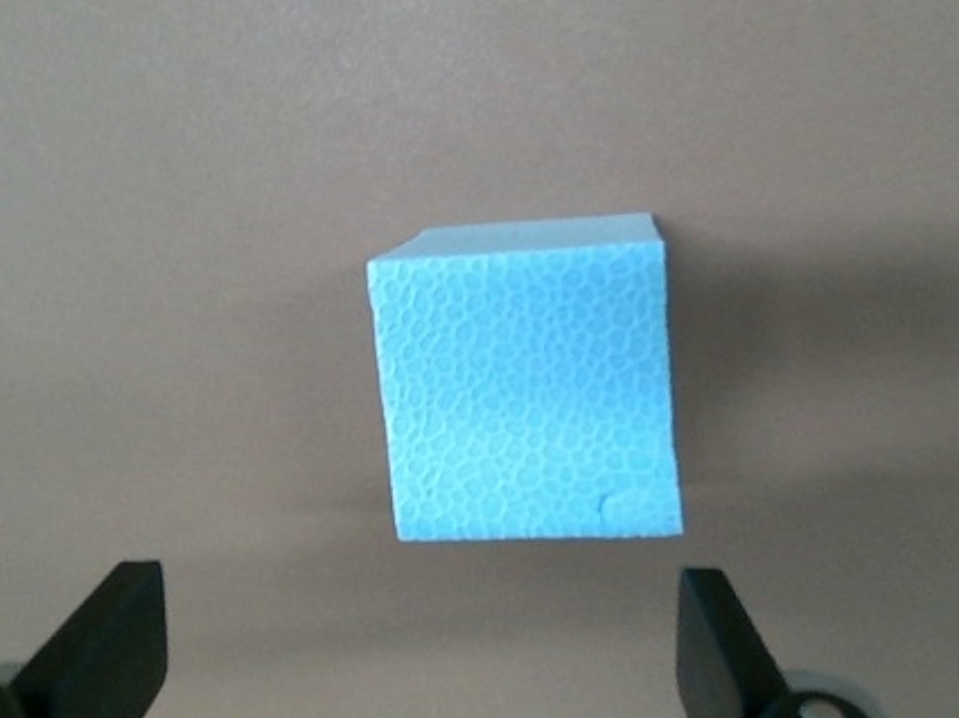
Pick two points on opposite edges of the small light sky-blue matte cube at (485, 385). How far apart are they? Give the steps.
Actual span ≈ 5.5 cm
Edge pixels: (382, 392), (668, 373)
Apparent span = √((668 − 382)² + (392 − 373)²) = 287 px
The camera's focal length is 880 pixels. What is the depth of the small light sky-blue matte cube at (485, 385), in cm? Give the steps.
Distance from the camera = focal length × actual span ÷ apparent span = 880 × 5.5 ÷ 287 = 16.9 cm
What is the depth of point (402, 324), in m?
0.170
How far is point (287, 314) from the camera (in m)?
0.241
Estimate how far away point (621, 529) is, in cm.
16.8
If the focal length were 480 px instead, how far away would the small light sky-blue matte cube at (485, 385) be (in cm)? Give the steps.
Distance from the camera = focal length × actual span ÷ apparent span = 480 × 5.5 ÷ 287 = 9.2 cm
